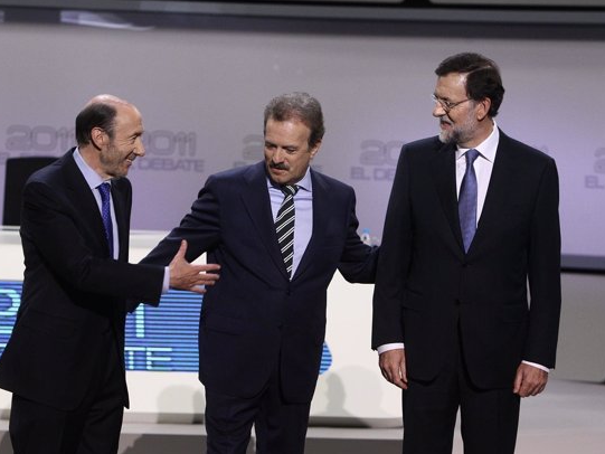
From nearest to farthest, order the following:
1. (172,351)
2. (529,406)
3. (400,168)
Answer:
(400,168) → (172,351) → (529,406)

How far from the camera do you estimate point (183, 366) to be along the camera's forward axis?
26.6ft

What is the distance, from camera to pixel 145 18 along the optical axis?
579 inches

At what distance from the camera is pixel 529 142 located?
14816 mm

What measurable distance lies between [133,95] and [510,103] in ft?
8.57

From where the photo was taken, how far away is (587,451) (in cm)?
846

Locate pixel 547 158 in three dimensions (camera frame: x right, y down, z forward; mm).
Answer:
(625, -176, 5449)

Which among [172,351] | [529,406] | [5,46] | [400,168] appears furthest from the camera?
[5,46]

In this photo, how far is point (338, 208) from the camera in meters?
5.97

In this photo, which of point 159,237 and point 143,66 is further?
point 143,66

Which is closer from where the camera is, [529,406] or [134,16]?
[529,406]

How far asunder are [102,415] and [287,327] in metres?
0.56

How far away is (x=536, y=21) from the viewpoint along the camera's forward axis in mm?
14593

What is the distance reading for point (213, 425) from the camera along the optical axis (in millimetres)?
5754

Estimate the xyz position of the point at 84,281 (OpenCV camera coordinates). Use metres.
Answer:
(-0.56, 0.14, 5.42)

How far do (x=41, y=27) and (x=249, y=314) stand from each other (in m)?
9.21

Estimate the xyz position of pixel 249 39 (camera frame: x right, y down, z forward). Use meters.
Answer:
(-0.36, -1.30, 14.80)

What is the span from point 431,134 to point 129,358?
6741mm

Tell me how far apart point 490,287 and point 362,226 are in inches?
381

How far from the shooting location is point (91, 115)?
18.3 ft

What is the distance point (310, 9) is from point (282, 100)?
29.8 ft

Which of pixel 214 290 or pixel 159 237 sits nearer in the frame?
pixel 214 290

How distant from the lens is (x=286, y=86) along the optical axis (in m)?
14.8
